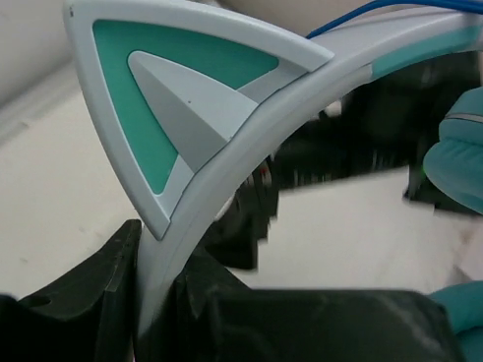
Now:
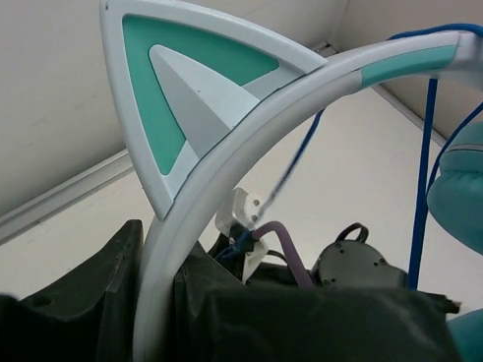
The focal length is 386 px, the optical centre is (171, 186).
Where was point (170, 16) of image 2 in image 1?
moved
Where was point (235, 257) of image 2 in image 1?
hidden
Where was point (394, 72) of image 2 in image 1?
moved
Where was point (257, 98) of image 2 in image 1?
moved
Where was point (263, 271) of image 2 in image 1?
hidden
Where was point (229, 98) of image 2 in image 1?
moved
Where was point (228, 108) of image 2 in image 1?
moved
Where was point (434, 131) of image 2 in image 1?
hidden
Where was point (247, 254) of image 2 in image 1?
hidden
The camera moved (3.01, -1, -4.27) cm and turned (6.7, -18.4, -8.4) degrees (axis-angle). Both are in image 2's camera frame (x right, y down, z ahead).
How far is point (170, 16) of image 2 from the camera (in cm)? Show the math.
In image 1: it moved, so can't triangulate
Depth ≈ 9.2 cm
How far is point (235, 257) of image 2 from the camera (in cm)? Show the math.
In image 1: hidden, so can't triangulate
Depth ≈ 35.9 cm
